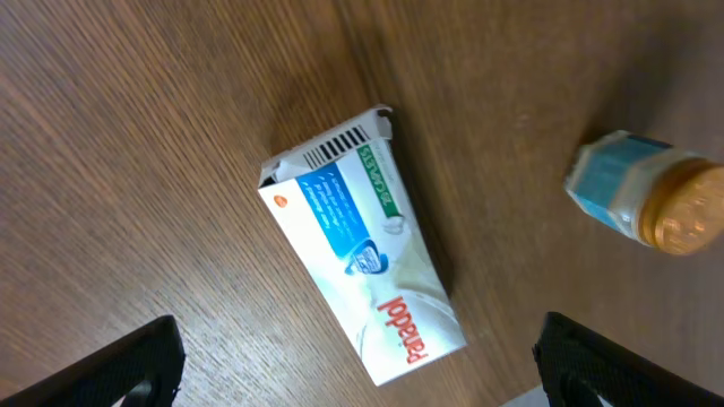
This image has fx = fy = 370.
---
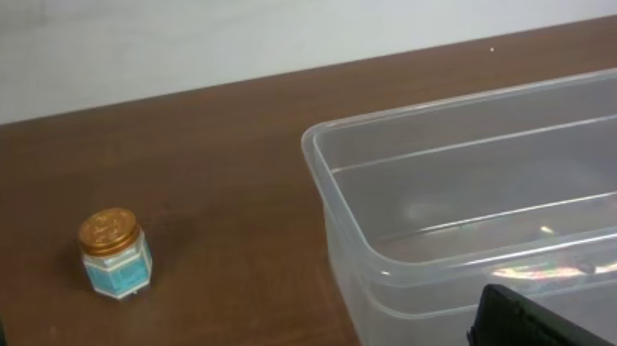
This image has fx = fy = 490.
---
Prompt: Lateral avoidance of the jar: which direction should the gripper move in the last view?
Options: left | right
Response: right

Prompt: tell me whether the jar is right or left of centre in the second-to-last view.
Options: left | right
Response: right

